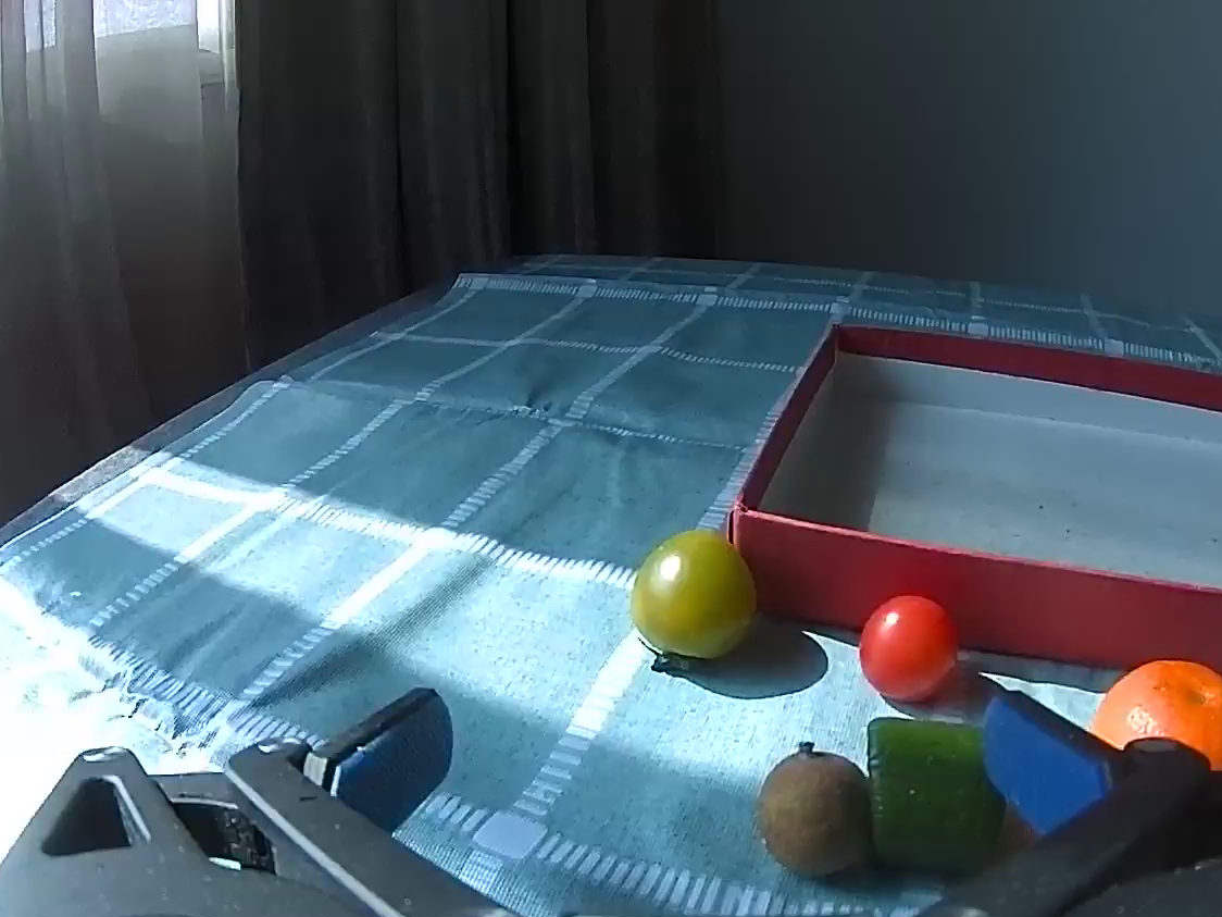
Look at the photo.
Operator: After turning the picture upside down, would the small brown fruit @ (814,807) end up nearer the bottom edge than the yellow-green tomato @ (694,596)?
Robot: No
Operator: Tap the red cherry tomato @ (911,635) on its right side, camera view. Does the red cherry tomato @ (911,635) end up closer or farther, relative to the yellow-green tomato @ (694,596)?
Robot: Closer
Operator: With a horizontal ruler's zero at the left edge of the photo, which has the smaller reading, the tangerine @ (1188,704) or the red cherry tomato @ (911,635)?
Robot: The red cherry tomato
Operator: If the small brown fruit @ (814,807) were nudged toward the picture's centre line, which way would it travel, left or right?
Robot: Left
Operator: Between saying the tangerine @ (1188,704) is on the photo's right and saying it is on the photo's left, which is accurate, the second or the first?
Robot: The first
